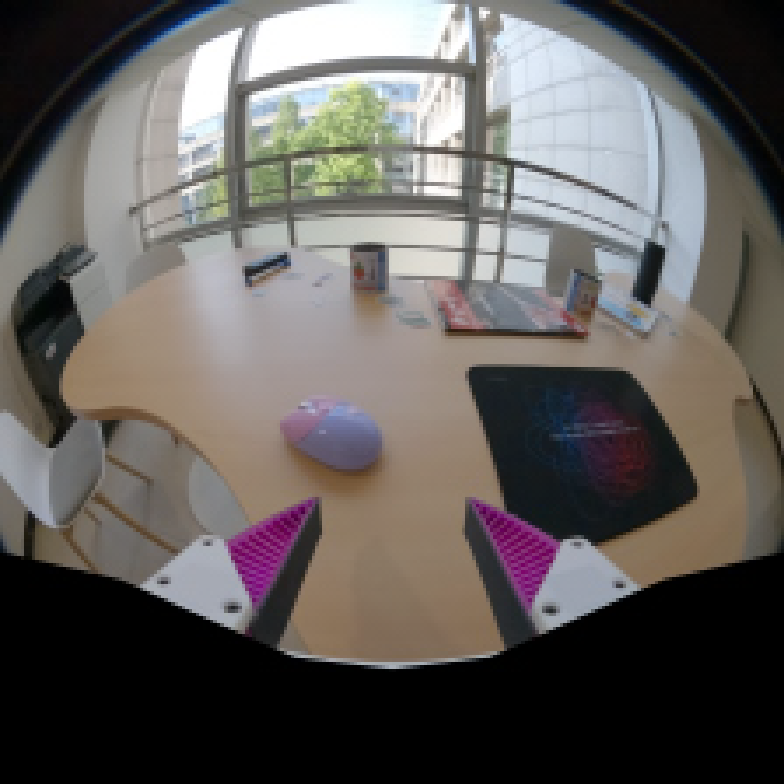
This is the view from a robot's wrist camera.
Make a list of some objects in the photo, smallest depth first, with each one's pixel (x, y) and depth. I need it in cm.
purple computer mouse: [330, 432], 25.9 cm
black mouse pad: [586, 453], 27.6 cm
red and black book: [463, 306], 50.8 cm
mug: [369, 264], 51.4 cm
white chair: [568, 246], 125.7 cm

